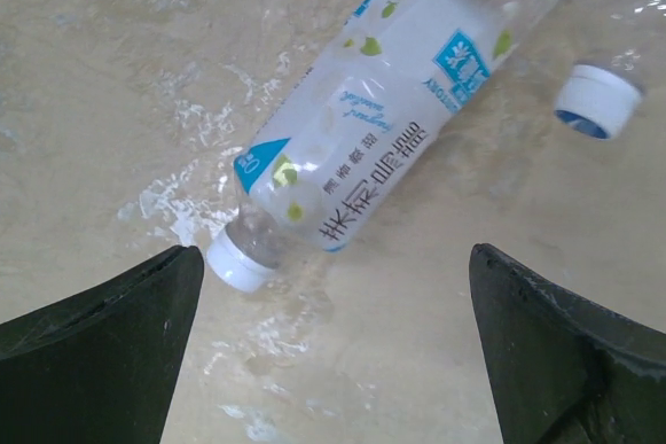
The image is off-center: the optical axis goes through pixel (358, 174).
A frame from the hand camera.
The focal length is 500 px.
- From the spot where the gripper fingertips meet, where is the bottle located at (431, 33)? I want three numbers in centimetres, along the camera axes x right, y down, z forward.
= [3.5, -7.7, 4.0]
